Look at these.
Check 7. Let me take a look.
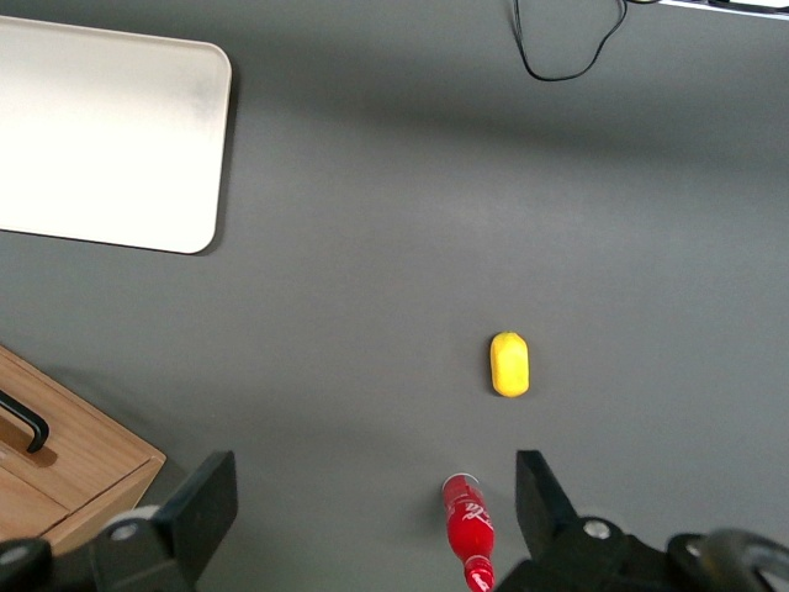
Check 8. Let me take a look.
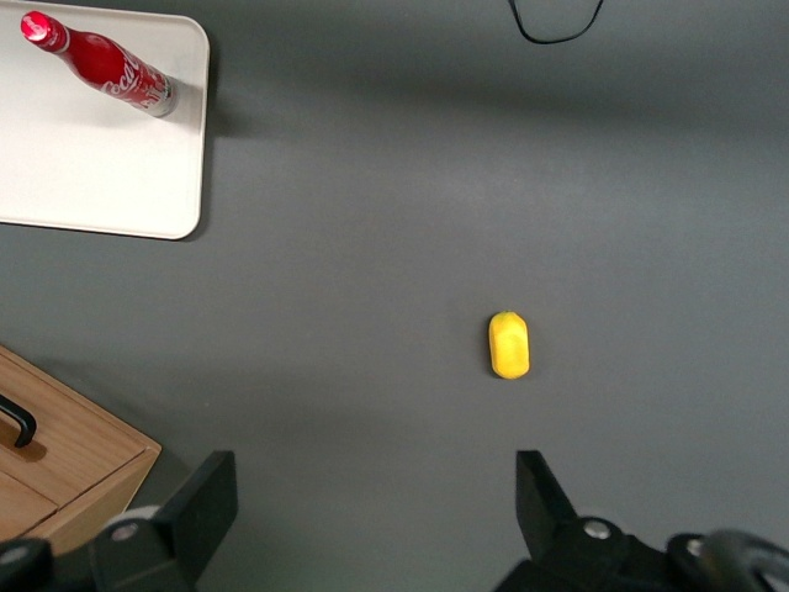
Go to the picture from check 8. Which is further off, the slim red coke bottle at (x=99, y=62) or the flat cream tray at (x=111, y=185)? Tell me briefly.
The flat cream tray is farther.

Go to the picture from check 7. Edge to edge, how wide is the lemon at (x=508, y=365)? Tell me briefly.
Something like 48 mm.

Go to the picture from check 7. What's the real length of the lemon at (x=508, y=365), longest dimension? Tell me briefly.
Around 84 mm, longest side.

